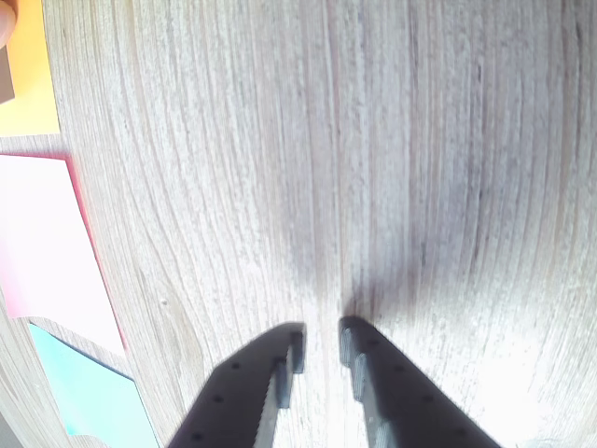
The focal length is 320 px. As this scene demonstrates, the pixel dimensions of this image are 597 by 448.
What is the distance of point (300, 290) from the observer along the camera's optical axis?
135 mm

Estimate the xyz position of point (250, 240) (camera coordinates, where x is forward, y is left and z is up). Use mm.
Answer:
(133, 19, -5)

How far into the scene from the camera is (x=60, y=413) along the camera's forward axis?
0.899 ft

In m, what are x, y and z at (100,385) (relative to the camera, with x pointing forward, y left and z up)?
(0.226, 0.137, -0.109)

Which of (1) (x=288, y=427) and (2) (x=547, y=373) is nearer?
(2) (x=547, y=373)

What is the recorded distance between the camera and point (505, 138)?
9.0 cm

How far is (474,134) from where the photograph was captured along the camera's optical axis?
0.303ft

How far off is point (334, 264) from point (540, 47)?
3.45 inches

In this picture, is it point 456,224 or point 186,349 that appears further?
point 186,349

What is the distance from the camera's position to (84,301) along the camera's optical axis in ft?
0.626

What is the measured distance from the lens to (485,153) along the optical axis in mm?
93

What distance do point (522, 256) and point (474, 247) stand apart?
1.4 centimetres

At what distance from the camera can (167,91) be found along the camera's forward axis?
0.119 m

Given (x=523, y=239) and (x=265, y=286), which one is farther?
(x=265, y=286)

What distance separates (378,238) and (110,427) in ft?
0.868

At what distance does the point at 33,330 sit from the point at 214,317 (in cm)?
16.5

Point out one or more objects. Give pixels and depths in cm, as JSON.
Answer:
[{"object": "orange paper", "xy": [32, 92], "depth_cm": 13.9}]

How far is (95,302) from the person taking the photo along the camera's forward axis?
0.187 metres
